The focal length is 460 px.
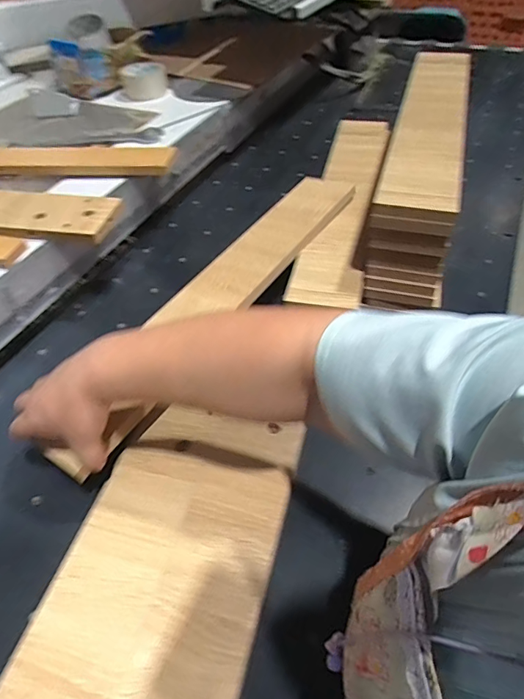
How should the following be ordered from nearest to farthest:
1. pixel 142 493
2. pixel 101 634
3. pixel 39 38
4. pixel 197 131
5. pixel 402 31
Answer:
1. pixel 101 634
2. pixel 142 493
3. pixel 197 131
4. pixel 39 38
5. pixel 402 31

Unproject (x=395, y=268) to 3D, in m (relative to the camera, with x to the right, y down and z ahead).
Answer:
(0.171, -0.103, 0.584)

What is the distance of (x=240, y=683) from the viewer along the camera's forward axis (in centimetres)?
34.6

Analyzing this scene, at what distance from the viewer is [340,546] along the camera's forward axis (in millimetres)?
427

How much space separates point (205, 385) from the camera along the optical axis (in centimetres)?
35.0

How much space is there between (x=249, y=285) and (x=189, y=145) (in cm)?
39.7

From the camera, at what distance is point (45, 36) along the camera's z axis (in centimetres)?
97.2

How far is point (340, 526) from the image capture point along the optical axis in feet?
1.44

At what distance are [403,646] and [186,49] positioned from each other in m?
1.38

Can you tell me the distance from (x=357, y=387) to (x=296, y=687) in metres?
0.25

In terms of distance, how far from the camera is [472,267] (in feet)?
2.31

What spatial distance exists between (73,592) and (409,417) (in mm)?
330

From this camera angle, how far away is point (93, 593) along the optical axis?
15.54 inches

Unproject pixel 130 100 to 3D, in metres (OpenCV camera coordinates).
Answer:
(-0.275, -0.518, 0.956)

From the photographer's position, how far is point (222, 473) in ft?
1.53

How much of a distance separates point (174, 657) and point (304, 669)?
0.340 ft

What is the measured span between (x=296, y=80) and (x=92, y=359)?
1.16 metres

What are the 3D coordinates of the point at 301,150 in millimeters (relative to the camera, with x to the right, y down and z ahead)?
(89, -452, 1043)

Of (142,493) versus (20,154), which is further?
(20,154)

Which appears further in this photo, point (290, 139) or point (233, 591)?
point (290, 139)

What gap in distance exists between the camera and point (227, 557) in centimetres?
40.9

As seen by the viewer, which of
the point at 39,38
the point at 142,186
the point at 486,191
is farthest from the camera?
the point at 486,191

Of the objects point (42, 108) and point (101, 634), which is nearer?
point (101, 634)
